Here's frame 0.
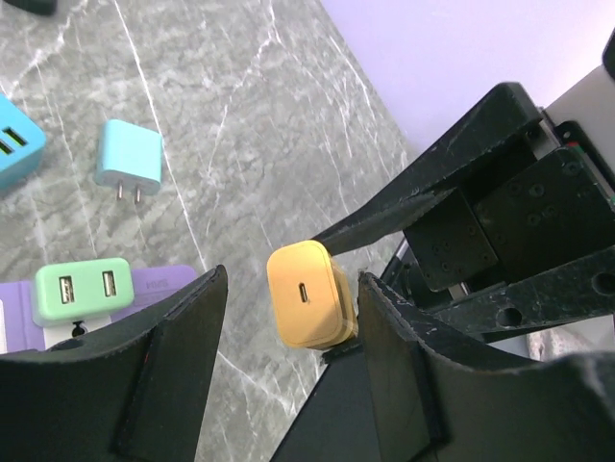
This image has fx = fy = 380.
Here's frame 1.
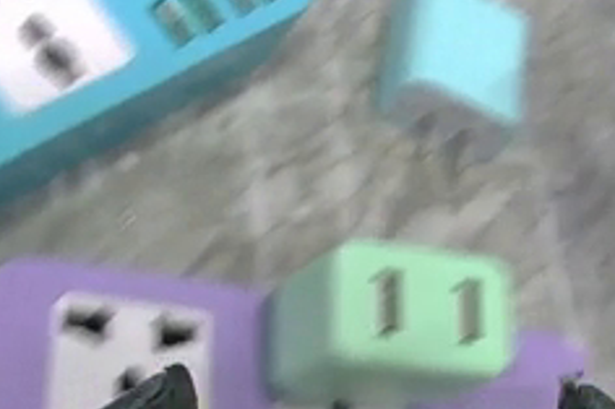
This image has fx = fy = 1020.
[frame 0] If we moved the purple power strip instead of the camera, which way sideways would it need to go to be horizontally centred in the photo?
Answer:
Right
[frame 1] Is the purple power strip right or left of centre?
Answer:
Left
